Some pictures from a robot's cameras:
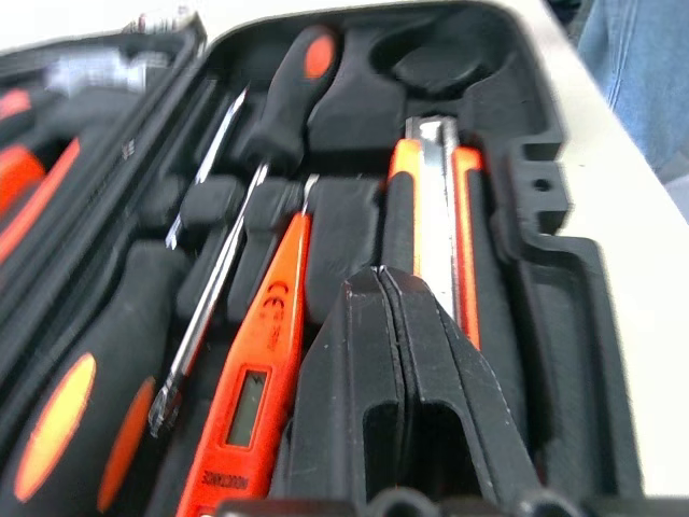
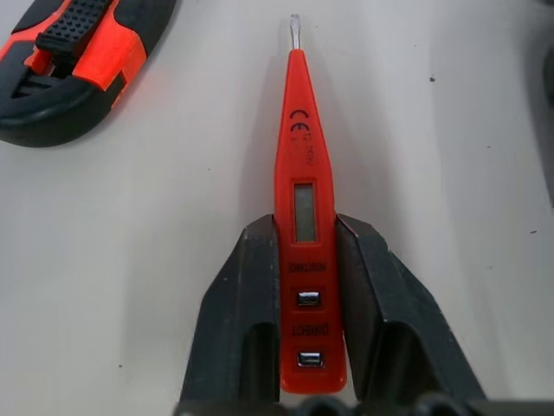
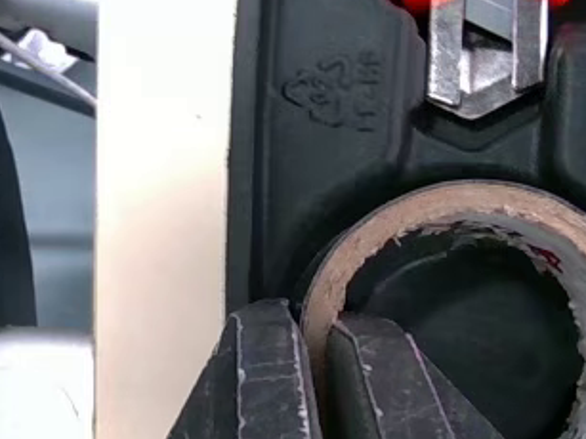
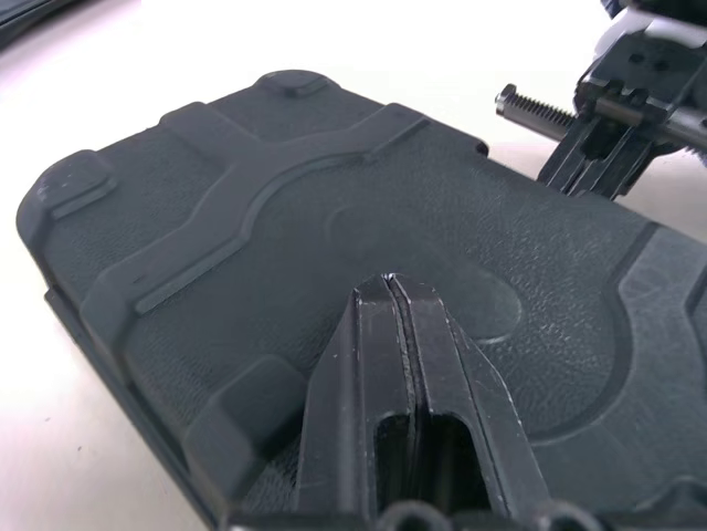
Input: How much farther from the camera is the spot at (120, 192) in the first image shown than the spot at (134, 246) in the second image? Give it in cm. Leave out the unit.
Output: 3.9
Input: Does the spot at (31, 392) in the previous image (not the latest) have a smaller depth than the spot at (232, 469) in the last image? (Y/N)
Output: N.
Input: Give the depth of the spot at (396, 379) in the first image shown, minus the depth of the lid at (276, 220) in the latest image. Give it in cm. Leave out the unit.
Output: -6.6
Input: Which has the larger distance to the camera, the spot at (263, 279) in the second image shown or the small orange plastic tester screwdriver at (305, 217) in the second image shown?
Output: small orange plastic tester screwdriver at (305, 217) in the second image shown
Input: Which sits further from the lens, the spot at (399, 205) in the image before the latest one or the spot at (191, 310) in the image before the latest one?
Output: spot at (191, 310) in the image before the latest one
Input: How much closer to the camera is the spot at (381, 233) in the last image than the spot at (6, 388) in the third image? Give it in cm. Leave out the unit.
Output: 15.4
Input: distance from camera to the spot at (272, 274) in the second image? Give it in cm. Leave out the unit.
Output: 6.7
